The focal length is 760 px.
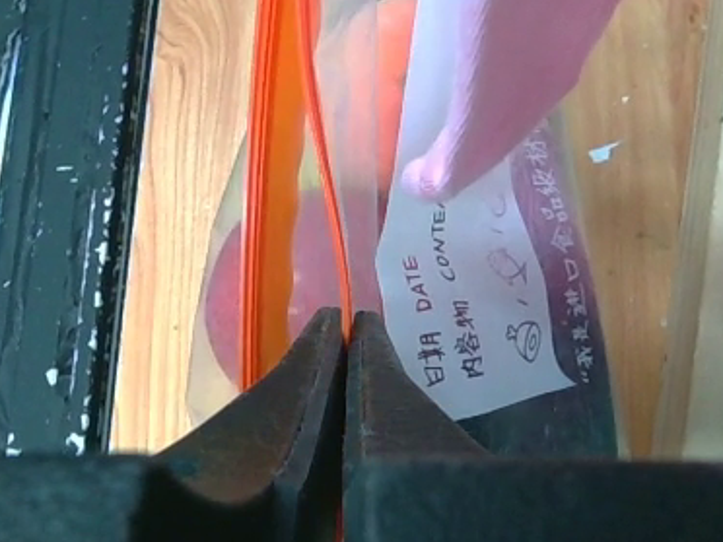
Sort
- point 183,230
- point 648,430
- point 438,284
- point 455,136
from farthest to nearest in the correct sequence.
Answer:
point 183,230 > point 648,430 > point 438,284 > point 455,136

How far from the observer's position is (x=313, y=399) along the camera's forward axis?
0.10 meters

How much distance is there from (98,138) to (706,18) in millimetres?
305

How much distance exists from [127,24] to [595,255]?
26.7 centimetres

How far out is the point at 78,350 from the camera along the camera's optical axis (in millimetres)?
373

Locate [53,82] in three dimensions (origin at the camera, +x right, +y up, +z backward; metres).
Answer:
(-0.162, 0.100, -0.397)

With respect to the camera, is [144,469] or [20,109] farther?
[20,109]

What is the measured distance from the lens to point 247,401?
0.325ft

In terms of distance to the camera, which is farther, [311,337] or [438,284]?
[438,284]

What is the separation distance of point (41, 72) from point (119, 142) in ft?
0.20

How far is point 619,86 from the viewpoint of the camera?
34.6 cm

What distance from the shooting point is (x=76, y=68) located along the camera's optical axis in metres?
0.40

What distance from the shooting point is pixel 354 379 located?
10.7 centimetres

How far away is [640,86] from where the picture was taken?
0.34m

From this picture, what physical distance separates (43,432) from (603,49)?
0.32m

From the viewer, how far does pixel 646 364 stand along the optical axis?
32.5cm

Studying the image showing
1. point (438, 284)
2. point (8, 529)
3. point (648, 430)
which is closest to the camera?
point (8, 529)

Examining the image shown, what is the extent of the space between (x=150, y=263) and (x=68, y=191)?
60mm

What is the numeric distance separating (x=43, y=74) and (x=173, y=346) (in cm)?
16.4

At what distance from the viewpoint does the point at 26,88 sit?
1.306ft

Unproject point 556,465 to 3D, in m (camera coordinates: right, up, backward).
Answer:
(0.009, -0.009, -0.034)

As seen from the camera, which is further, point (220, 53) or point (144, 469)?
point (220, 53)

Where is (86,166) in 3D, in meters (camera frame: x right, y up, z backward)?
(-0.140, 0.054, -0.387)
